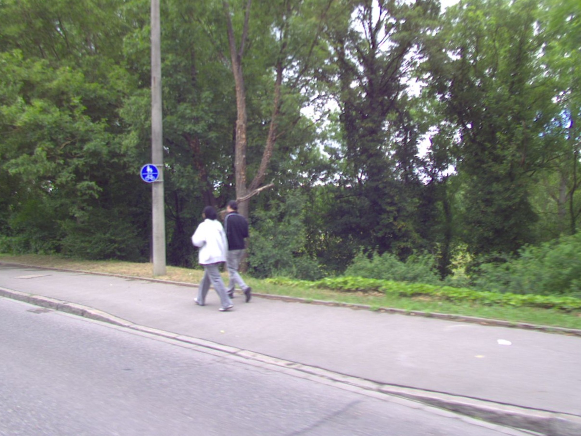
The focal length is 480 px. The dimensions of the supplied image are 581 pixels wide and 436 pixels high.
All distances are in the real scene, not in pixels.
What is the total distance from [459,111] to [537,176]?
440cm

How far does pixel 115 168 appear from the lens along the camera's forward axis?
15.6 m

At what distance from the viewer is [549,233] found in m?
25.8

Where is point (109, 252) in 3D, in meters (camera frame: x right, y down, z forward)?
(-5.99, 1.12, 15.70)

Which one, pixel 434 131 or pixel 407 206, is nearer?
pixel 407 206

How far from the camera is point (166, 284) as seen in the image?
10.7 m

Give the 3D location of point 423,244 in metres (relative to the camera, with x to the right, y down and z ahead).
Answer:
(5.87, 1.14, 21.35)

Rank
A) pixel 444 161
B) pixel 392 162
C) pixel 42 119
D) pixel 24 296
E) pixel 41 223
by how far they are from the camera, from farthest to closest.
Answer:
pixel 444 161
pixel 41 223
pixel 392 162
pixel 42 119
pixel 24 296

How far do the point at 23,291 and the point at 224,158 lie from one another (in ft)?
25.6

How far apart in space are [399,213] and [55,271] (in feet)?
44.3

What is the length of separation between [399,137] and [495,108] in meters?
5.10

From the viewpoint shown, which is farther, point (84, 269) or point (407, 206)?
point (407, 206)

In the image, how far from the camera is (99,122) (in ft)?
54.1

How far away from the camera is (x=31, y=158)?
1558 centimetres

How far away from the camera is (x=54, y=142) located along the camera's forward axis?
46.6ft

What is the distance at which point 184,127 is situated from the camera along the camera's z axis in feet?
49.5

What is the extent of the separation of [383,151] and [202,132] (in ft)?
29.1

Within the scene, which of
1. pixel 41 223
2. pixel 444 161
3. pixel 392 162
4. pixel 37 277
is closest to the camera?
pixel 37 277

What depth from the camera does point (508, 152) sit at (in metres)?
19.6

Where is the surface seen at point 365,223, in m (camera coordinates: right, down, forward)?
(3.39, 0.23, 21.83)

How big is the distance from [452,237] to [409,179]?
9.23 metres

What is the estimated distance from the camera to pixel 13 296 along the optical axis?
33.9 feet

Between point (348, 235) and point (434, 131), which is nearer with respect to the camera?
point (348, 235)
